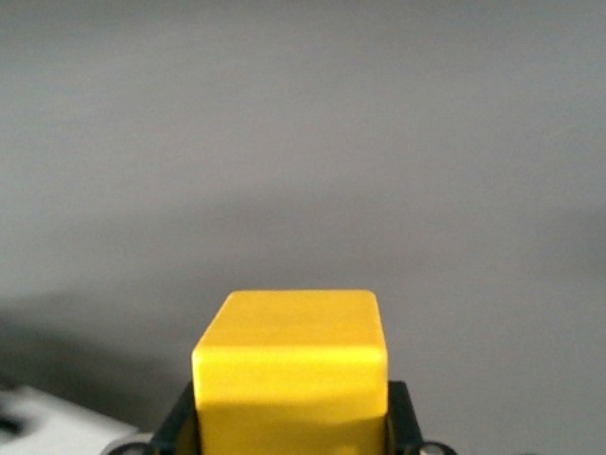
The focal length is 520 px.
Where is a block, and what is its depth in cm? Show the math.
Pixel: (288, 398)
Edges: (195, 404), (387, 404)
Span in the image = 387 − 195 = 192 px
Actual span ≈ 5.0 cm
Distance = focal length × actual span / span in the image = 520 × 5.0 / 192 = 13.5 cm
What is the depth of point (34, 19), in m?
0.444
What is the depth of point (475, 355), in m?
0.452
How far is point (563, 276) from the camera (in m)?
0.413
